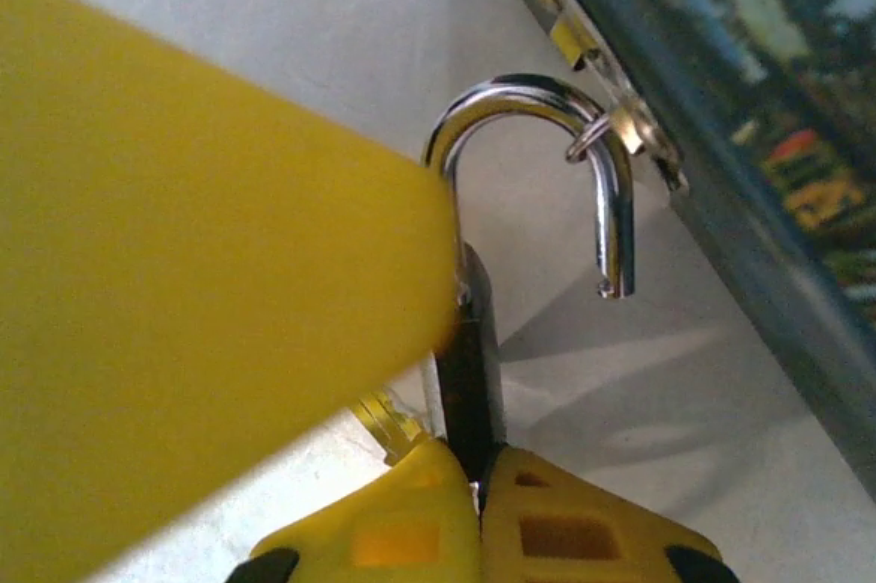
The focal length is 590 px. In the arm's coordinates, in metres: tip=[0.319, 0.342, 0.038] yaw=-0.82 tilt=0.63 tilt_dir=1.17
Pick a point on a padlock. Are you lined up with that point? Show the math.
Padlock: at (470, 353)
Where the gripper would land if it went straight down: (513, 456)
Error right in the image ≈ 0.001 m
Error up in the image ≈ 0.021 m
Image right, in the arm's axes = (cos(yaw), sin(yaw)) = (cos(-0.82), sin(-0.82)) = (0.682, -0.731)
Image up, in the arm's axes = (-sin(yaw), cos(yaw)) = (0.731, 0.682)
Move = error right * image right + error up * image up = 0.001 * (0.682, -0.731) + 0.021 * (0.731, 0.682) = (0.016, 0.014) m
Target = tip + move = (0.319, 0.342) + (0.016, 0.014) = (0.335, 0.356) m
Distance to move = sqrt(0.016^2 + 0.014^2) = 0.021 m
Lined up (within 0.02 m)? 0.021 >= 0.02, so no
